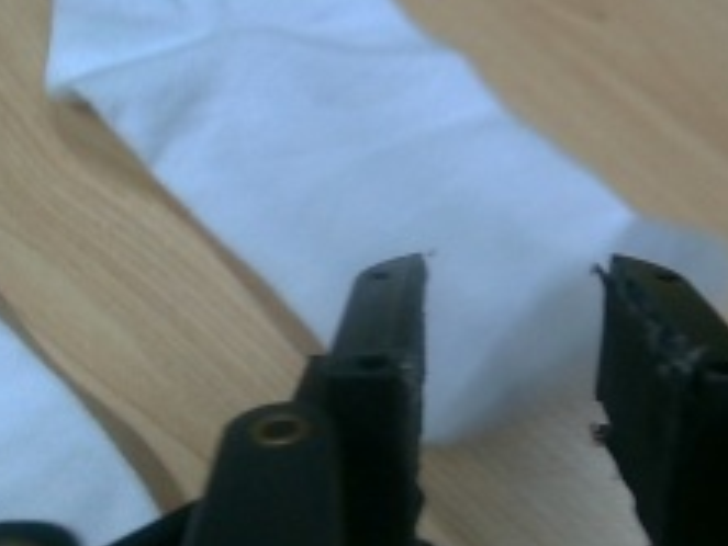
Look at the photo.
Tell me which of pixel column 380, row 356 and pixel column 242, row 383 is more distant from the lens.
Probably pixel column 242, row 383.
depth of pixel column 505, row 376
The depth is 16.2 cm.
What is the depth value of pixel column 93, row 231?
The depth is 17.2 cm.
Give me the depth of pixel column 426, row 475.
That's 15.7 cm.
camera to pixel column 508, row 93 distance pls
19.5 cm from the camera.
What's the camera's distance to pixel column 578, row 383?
About 16.6 cm from the camera.
